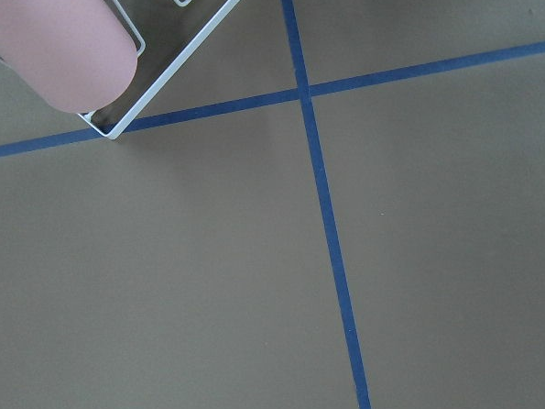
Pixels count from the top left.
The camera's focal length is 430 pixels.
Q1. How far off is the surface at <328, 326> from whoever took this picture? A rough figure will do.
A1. ~36 cm

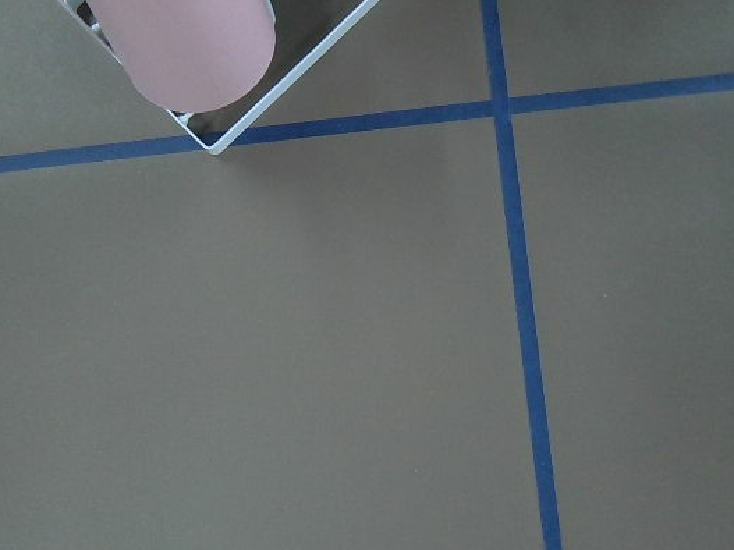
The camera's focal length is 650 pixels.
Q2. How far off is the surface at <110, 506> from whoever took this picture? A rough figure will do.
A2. ~37 cm

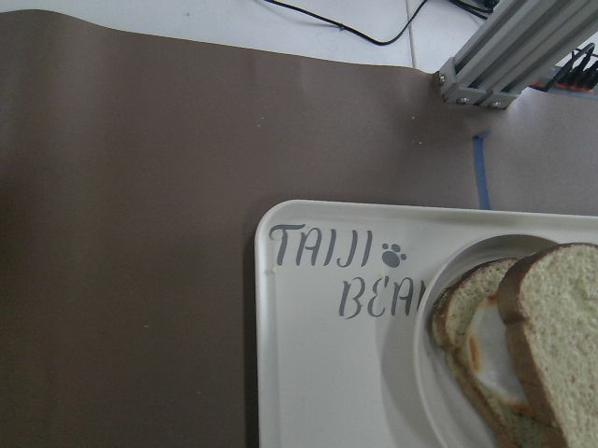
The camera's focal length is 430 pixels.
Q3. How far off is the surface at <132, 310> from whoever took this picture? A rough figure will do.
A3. ~28 cm

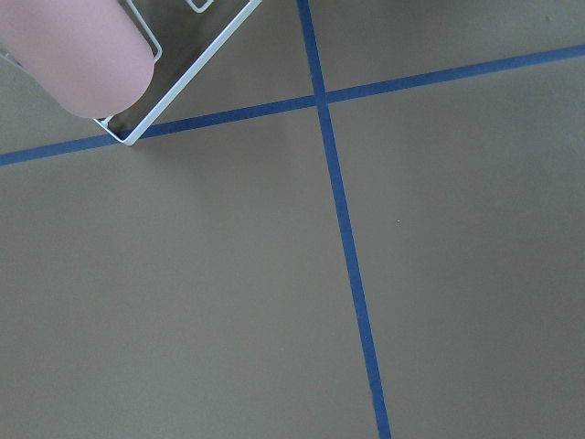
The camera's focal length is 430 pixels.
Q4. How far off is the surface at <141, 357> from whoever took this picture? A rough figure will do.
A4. ~36 cm

